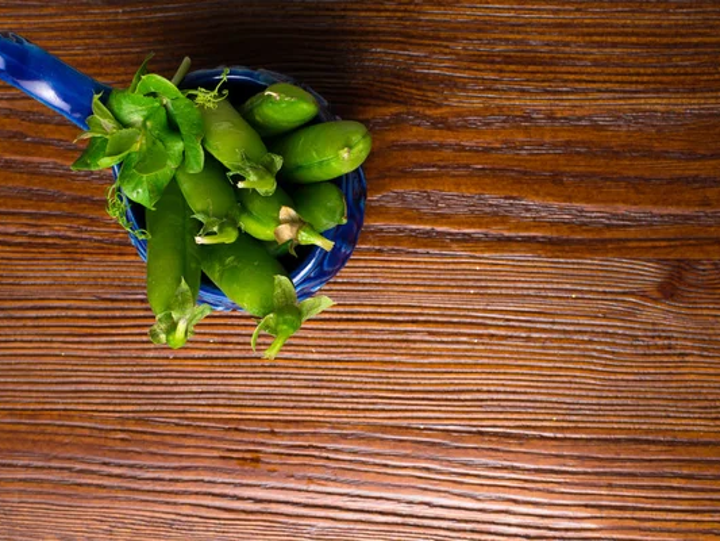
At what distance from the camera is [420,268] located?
0.67 meters

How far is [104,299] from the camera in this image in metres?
0.69

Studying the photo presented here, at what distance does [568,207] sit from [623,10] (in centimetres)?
17

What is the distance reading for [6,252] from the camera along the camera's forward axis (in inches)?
27.5

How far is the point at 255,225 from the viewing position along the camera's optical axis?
47 centimetres

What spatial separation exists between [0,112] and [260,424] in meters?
0.35

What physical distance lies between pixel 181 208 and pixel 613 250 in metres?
0.37

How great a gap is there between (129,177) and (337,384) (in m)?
0.30

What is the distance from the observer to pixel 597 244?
26.2 inches

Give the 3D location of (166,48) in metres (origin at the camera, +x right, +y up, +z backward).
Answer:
(-0.16, 0.19, -0.66)

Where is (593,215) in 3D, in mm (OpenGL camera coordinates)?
(198, 46, -663)

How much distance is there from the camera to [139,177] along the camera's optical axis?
0.45 meters

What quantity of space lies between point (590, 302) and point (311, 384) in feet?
0.83

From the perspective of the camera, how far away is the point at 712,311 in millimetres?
677

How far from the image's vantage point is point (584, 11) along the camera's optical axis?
656 millimetres

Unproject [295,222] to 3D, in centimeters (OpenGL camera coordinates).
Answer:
(-4, 3, -45)

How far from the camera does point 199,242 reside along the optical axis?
1.51 feet

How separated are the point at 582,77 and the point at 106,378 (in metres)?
0.49
